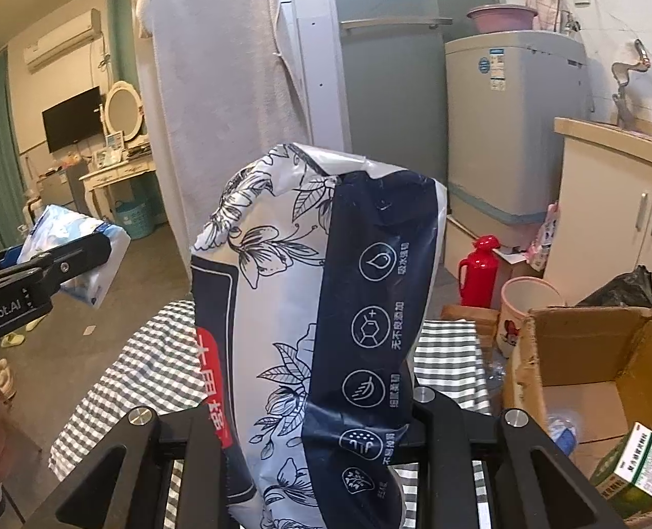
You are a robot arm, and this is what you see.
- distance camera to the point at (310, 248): 7.0 cm.
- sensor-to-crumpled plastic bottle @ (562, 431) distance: 24.8 cm.
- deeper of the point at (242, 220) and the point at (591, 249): The point at (591, 249).
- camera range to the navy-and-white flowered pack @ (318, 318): 7.0 cm.
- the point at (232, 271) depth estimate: 6.9 cm.
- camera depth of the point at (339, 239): 7.1 cm.
